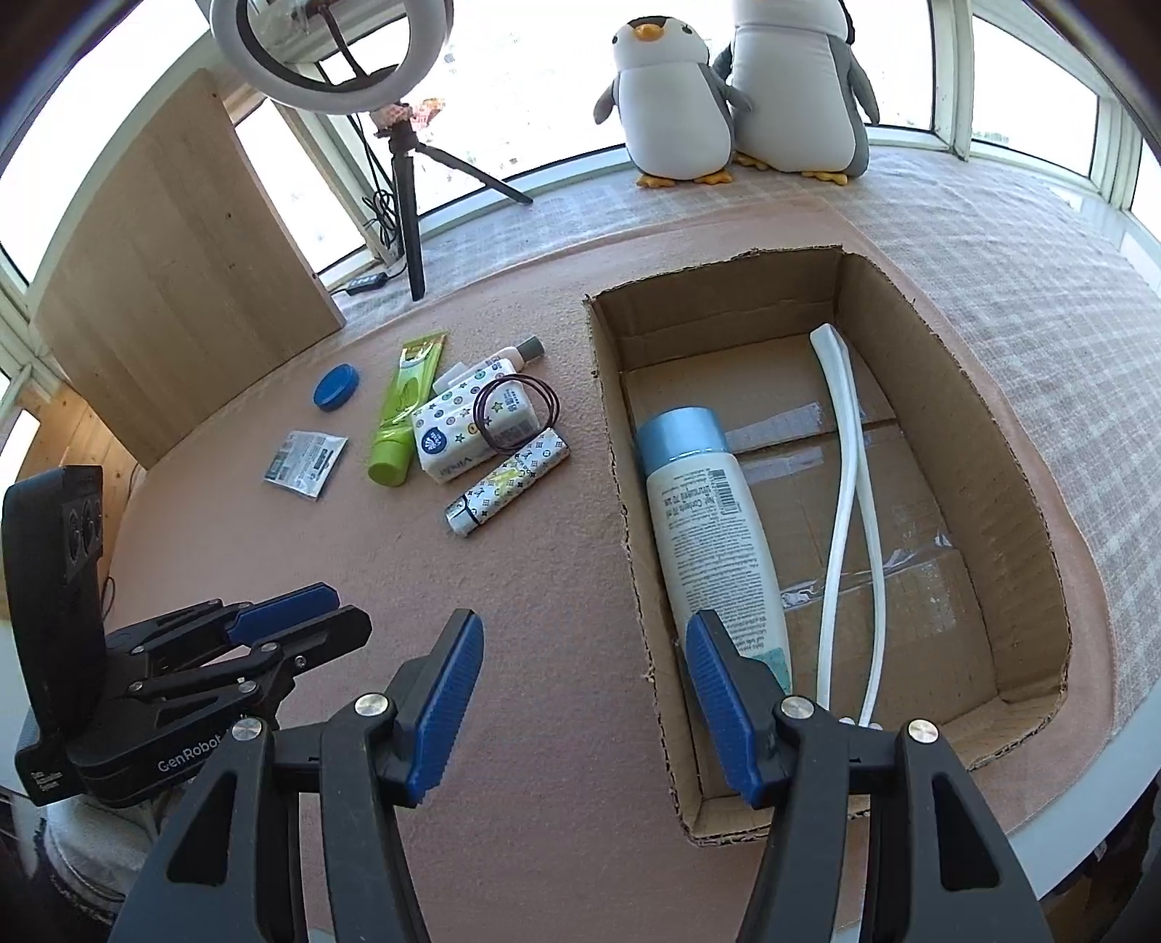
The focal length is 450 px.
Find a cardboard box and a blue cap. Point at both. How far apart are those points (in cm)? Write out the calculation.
Cardboard box: pixel (953, 519), depth ≈ 16.9 cm
Blue cap: pixel (679, 434), depth ≈ 20.6 cm
Gap across the image ≈ 14.8 cm
Depth gap = 20.6 - 16.9 = 3.7 cm
Total distance = √(gap across the image² + depth gap²) = √(14.8² + 3.7²) = 15.3 cm
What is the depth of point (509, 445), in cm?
26.6
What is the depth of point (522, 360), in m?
0.301
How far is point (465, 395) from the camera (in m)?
0.271
